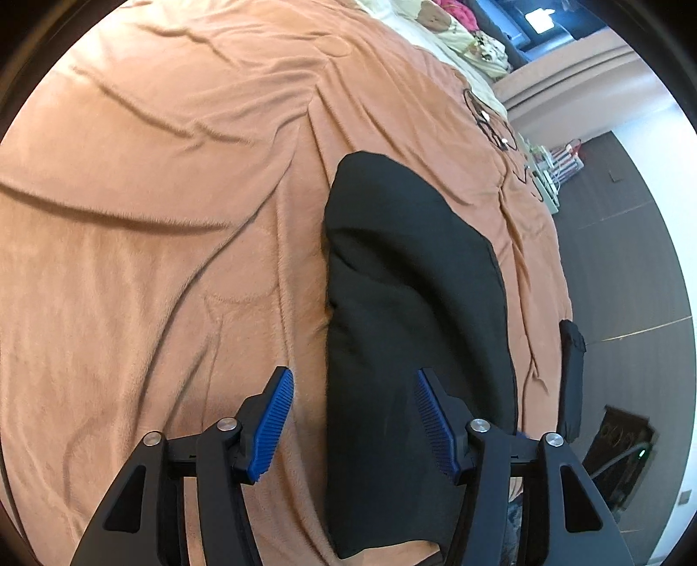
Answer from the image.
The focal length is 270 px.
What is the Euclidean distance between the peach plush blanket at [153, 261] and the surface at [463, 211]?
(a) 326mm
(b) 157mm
(a) 326mm
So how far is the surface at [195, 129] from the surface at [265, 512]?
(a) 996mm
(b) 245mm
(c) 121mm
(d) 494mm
(b) 245mm
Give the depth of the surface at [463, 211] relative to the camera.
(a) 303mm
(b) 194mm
(a) 303mm
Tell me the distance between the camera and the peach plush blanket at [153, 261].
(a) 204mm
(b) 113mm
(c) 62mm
(b) 113mm
